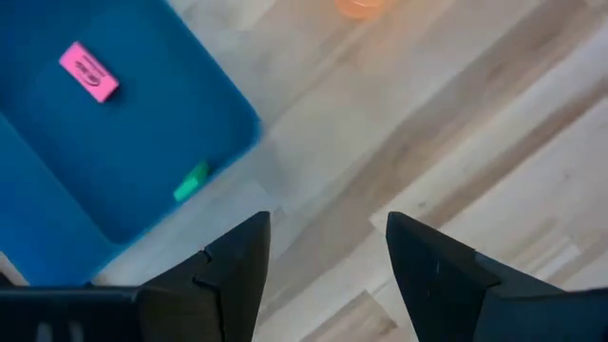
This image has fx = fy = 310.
<question>With x counting up from the image's left edge, would assigning the pink eraser at (88,72)'s x to the green eraser at (191,180) by mistake give an x that is too small or too large?</question>
<answer>too small</answer>
<question>From the camera's view, is it untrue that the green eraser at (191,180) is not to the left of the pink eraser at (88,72)?</question>
<answer>no</answer>
<question>If each object's y is its pixel distance from the top edge of the image, which is farther from zero, the pink eraser at (88,72) or the green eraser at (191,180)?</question>
<answer>the green eraser</answer>
